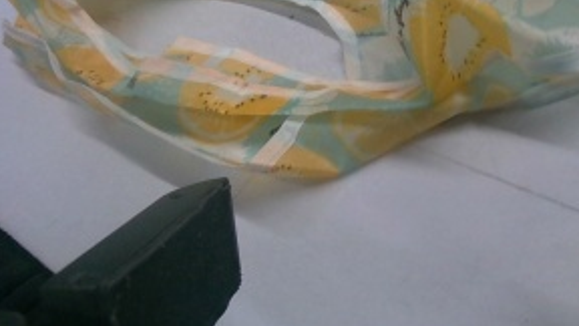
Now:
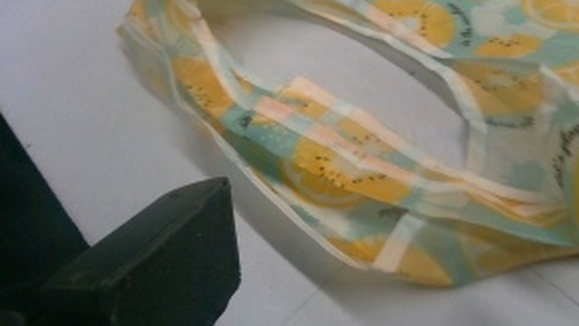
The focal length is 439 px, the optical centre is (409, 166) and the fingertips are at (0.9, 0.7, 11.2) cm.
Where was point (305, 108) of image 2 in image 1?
[188, 60]
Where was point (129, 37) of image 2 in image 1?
[11, 40]
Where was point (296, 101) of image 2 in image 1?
[179, 57]
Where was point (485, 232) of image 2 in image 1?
[355, 116]
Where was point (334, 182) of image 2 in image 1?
[218, 110]
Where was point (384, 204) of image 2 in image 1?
[266, 117]
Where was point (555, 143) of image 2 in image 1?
[394, 22]
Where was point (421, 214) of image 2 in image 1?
[298, 116]
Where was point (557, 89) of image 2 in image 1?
out of view
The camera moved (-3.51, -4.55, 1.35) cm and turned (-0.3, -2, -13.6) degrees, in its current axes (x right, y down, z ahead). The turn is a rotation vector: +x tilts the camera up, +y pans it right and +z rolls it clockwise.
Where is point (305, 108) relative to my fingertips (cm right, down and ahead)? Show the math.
Same point in image 1: (188, 60)
Lens distortion: small
Corrected for the turn = (188, 60) rotated by (0.3, 2, 13.6) degrees = (237, 13)
Disparity in y = 13 − 108 = -95 px
Pixels from centre = 13 − 166 = -153 px
Depth = (focal length × move down − pixels from centre × move ahead) / disparity = (439 × (-4.55) − (-153) × 1.35) / (-95) = (-1997.45 − (-206.55)) / (-95) = -1790.9 / (-95) = 18.9 cm
Right of the camera = (x − centre x) × depth / focal length = (305 − 409) × 18.9 / 439 = -4.5 cm
Down from the camera = (y − centre y) × depth / focal length = (108 − 166) × 18.9 / 439 = -2.5 cm
From the fingertips = (right, down, depth) − fingertips = (-4.5, -2.5, 18.9) − (0.9, 0.7, 11.2) = (-5.4, -3.2, 7.7) cm
Between the fingers? no
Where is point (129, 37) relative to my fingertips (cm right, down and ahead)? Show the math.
Same point in image 1: (11, 40)
Lens distortion: small
Corrected for the turn = (11, 40) rotated by (0.3, 2, 13.6) degrees = (77, -45)
Disparity in y = -45 − 37 = -82 px
Pixels from centre = -45 − 166 = -211 px
Depth = (focal length × move down − pixels from centre × move ahead) / disparity = (439 × (-4.55) − (-211) × 1.35) / (-82) = (-1997.45 − (-284.85)) / (-82) = -1712.6 / (-82) = 20.9 cm
Right of the camera = (x − centre x) × depth / focal length = (129 − 409) × 20.9 / 439 = -13.3 cm
Down from the camera = (y − centre y) × depth / focal length = (37 − 166) × 20.9 / 439 = -6.1 cm
From the fingertips = (right, down, depth) − fingertips = (-13.3, -6.1, 20.9) − (0.9, 0.7, 11.2) = (-14.2, -6.8, 9.7) cm
Between the fingers? no
